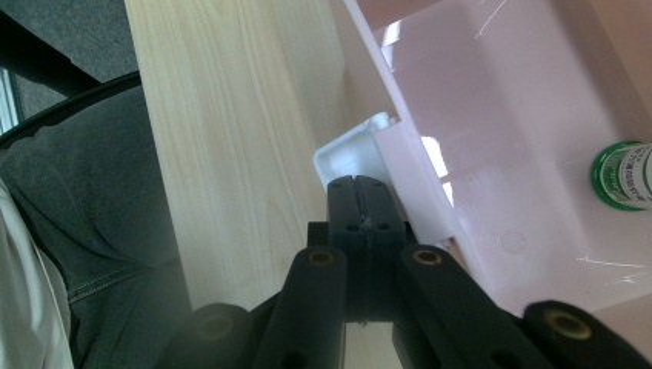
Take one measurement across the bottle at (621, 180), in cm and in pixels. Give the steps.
Real span ≈ 3.8 cm
Opposite edges: (621, 142), (621, 209)
Span in pixels = 209 - 142 = 67 px
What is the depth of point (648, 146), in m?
0.17
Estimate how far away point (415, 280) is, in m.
0.07
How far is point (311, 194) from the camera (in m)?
0.22
